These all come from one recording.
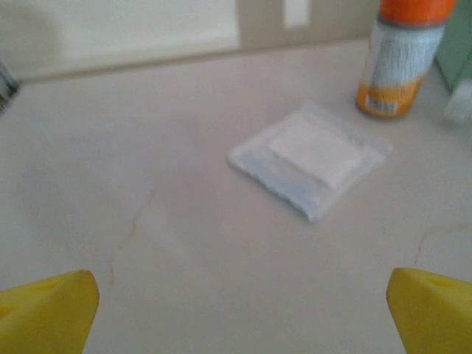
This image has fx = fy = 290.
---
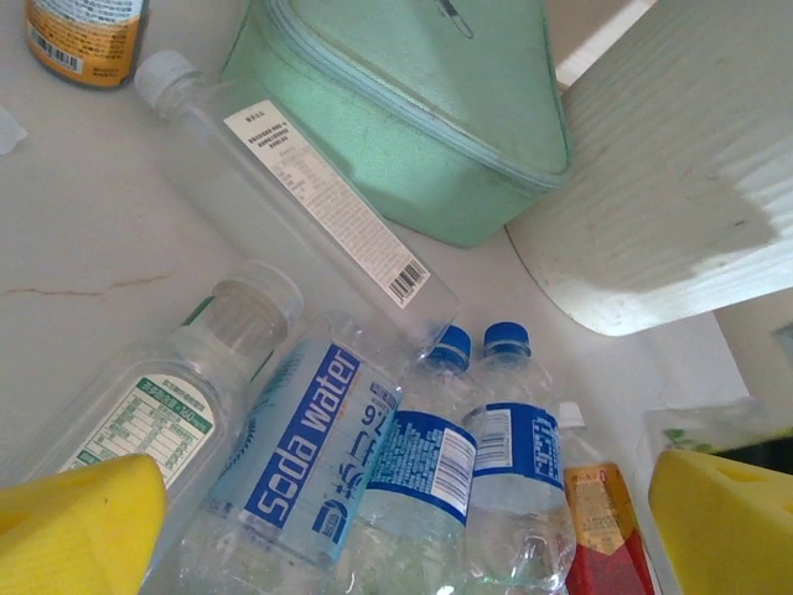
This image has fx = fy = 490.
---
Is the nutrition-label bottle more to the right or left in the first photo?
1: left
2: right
2
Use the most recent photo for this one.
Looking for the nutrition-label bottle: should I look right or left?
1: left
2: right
1
